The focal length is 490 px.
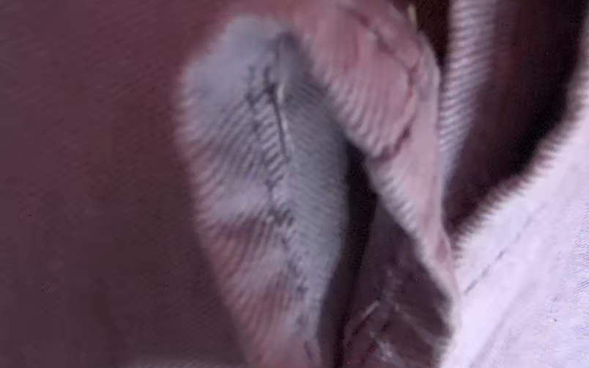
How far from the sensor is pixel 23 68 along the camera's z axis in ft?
0.24

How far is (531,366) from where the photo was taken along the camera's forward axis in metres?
0.21

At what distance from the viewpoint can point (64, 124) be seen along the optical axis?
0.262 ft

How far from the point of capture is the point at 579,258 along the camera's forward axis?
0.676 feet

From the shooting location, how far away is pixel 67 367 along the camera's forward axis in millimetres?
95

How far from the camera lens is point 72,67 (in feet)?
0.25

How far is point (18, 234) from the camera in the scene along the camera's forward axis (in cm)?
8.2

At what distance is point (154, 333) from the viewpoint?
0.339 feet
